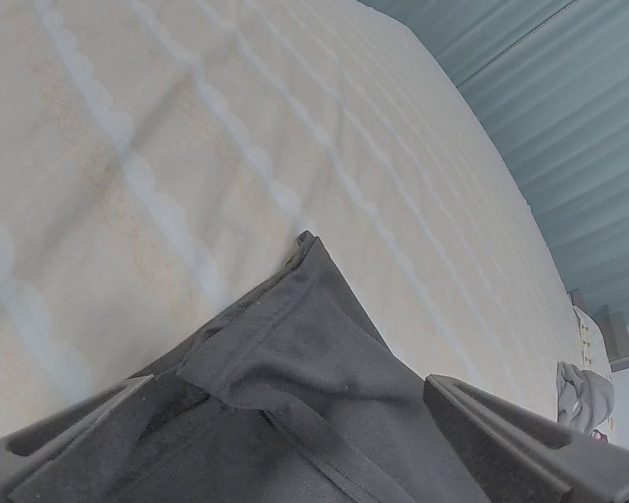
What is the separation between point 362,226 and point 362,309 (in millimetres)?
73

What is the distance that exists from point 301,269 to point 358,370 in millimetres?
69

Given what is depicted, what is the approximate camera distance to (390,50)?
56.4 centimetres

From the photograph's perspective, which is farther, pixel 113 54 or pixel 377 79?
pixel 377 79

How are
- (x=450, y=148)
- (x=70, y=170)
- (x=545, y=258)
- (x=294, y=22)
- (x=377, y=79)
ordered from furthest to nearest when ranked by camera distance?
1. (x=545, y=258)
2. (x=450, y=148)
3. (x=377, y=79)
4. (x=294, y=22)
5. (x=70, y=170)

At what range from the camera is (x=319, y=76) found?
0.951ft

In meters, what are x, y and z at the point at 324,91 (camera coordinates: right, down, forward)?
(0.013, -0.168, 0.282)

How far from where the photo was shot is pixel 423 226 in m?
0.309

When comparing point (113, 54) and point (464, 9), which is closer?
point (113, 54)

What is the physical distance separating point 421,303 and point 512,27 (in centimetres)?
149.6

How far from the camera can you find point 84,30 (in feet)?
0.423

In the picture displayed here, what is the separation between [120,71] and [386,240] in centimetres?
23.8

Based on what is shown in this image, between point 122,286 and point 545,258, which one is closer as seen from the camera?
point 122,286

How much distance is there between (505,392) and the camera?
1.046ft

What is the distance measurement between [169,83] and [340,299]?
0.182 meters

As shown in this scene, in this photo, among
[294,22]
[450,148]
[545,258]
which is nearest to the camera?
[294,22]

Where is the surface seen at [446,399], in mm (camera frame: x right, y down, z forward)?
(43, 47, 84)

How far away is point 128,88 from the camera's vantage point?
0.140 metres

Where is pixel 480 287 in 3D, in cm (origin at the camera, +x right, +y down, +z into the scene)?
(22.0, 4.8, 36.0)

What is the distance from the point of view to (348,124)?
28.5 cm

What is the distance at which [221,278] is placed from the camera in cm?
14.4

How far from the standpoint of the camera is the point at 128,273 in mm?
115

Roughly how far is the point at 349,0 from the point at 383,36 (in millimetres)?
139
